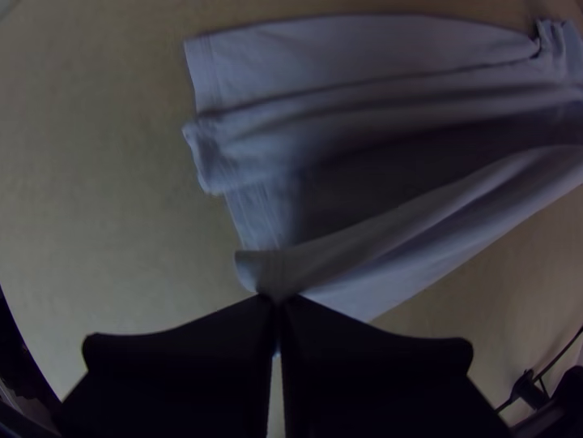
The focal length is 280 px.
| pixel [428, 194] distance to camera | 19 centimeters. |
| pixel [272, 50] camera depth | 18 centimeters. |
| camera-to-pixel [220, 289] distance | 20 centimeters. |
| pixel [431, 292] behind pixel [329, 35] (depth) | 3 centimeters. |
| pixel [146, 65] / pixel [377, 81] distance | 18 centimeters. |
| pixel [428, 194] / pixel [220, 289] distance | 17 centimeters. |
